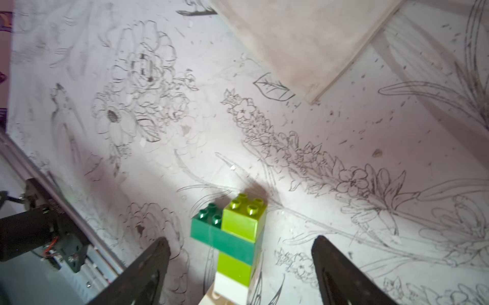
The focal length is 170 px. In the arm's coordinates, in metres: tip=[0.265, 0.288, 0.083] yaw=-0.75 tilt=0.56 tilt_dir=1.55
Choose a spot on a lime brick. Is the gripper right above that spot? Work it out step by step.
Lime brick: at (245, 213)
Going straight down, the gripper lands at: (271, 201)
Error right in the image ~ -0.016 m
Error up in the image ~ -0.002 m
Image right, in the arm's axes = (cos(yaw), sin(yaw)) = (cos(-0.75), sin(-0.75)) = (0.732, -0.682)
Image up, in the arm's axes = (-sin(yaw), cos(yaw)) = (0.682, 0.732)
Move = error right * image right + error up * image up = -0.016 * (0.732, -0.682) + (-0.002) * (0.682, 0.732) = (-0.013, 0.009) m
Goal = tip + move = (0.265, 0.288) + (-0.013, 0.009) = (0.252, 0.297) m
Length of the move = sqrt((-0.013)**2 + 0.009**2) = 0.016 m
Lined up (within 0.02 m)? 0.016 < 0.02, so yes
